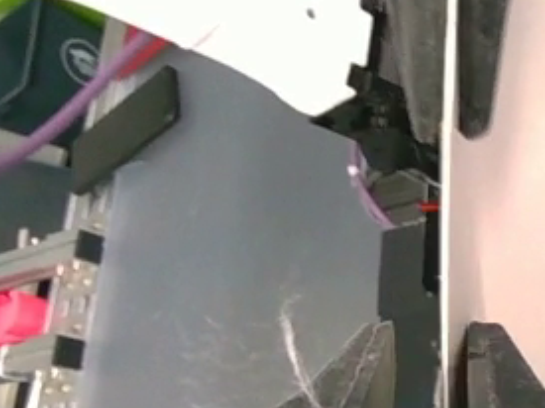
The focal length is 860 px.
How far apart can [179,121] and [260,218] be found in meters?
0.194

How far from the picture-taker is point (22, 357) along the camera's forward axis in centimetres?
92.5

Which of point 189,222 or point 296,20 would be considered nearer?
point 296,20

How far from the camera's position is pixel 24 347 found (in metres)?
0.928

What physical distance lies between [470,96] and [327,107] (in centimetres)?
35.6

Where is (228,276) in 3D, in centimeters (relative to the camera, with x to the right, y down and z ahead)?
(-3.3, 6.2, 75.3)

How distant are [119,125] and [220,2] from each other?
532 mm

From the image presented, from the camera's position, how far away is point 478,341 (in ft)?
0.405

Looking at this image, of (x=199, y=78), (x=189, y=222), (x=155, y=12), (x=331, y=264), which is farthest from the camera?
(x=199, y=78)

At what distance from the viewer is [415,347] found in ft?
1.877

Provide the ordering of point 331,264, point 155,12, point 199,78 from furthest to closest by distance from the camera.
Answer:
point 199,78
point 331,264
point 155,12

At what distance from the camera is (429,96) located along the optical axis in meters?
0.134

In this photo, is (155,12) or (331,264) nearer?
(155,12)

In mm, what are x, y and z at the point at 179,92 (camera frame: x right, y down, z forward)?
(-88, -113, 917)

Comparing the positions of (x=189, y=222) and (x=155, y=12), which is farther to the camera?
(x=189, y=222)

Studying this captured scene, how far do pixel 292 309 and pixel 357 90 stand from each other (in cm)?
25.2

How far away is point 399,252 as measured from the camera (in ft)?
2.011

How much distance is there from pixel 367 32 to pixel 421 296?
194 mm

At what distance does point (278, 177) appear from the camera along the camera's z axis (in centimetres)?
75.0

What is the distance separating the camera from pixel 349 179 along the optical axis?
26.78 inches

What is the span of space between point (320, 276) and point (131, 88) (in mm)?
421

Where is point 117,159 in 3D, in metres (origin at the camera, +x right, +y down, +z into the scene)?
(-0.151, -0.045, 0.944)

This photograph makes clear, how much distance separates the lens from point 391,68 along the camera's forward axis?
1.594ft
